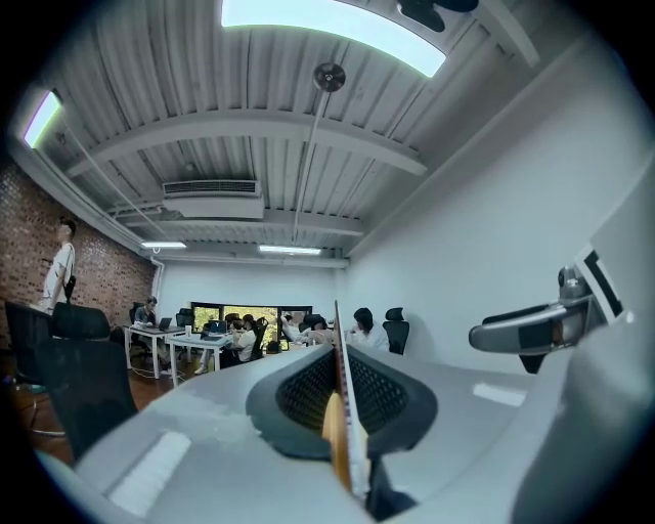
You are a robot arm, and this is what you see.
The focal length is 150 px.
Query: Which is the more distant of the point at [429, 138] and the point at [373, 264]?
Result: The point at [373, 264]
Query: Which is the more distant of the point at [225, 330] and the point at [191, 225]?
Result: The point at [191, 225]
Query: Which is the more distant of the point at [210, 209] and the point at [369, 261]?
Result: The point at [369, 261]
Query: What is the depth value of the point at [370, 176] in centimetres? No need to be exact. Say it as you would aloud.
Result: One hundred ninety centimetres
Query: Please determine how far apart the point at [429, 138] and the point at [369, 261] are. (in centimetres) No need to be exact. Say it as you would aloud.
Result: Two hundred twelve centimetres
